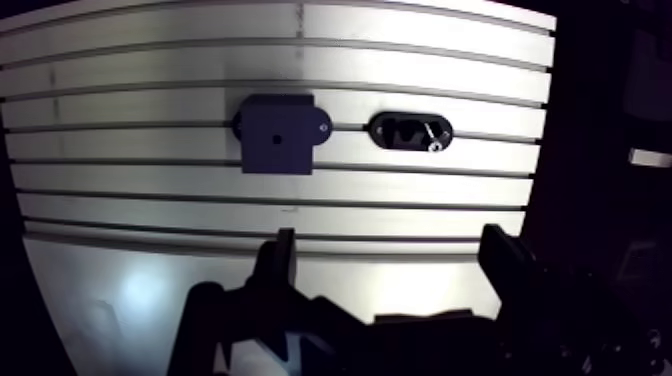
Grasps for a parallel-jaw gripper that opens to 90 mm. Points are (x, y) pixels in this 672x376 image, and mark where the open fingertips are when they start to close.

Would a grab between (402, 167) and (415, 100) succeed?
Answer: Yes

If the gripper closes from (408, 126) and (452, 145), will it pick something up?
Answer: No

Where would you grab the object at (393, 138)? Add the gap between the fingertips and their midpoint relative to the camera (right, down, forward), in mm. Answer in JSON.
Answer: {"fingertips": [[400, 103], [418, 165]], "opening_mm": 82, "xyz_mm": [105, -68, 447]}

